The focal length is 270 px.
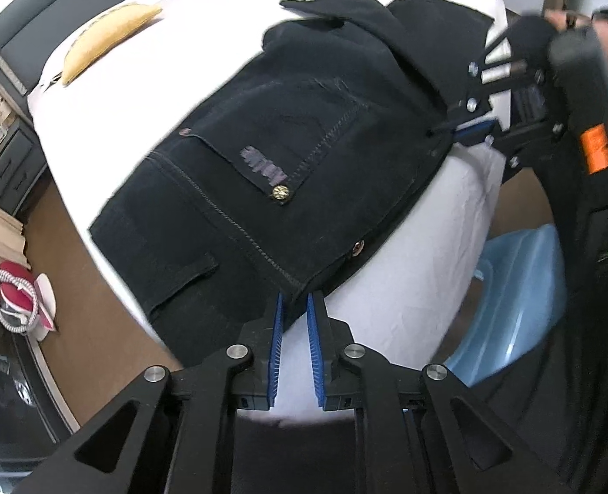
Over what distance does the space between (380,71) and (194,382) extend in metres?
0.299

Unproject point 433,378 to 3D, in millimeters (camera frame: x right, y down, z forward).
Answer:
(38, 39, 66)

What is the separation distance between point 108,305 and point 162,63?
32.06 inches

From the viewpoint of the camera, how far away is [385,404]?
5.7 centimetres

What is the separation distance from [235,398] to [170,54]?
1.816 ft

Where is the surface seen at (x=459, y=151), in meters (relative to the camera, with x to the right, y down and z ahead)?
(0.155, -0.092, 0.221)

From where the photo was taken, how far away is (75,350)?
0.700 meters

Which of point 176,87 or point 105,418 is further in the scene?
point 176,87

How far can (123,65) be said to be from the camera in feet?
1.271

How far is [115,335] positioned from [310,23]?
3.366 ft

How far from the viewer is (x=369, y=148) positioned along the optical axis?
0.213 meters

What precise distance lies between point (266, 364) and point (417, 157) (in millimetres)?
212

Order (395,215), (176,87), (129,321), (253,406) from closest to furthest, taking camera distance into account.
(253,406) < (395,215) < (176,87) < (129,321)

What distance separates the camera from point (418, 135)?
222 mm

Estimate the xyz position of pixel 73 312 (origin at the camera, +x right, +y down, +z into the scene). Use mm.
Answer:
(-920, 284, 751)

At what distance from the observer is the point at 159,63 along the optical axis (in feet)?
1.166

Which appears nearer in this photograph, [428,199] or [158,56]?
[428,199]

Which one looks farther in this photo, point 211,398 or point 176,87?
point 176,87

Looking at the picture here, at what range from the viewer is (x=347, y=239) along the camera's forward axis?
187 mm

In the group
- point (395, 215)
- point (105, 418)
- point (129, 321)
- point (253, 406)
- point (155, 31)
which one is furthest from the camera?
point (129, 321)

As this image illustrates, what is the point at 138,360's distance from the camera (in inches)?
27.30

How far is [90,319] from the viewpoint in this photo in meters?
0.741

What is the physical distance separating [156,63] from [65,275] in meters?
1.000
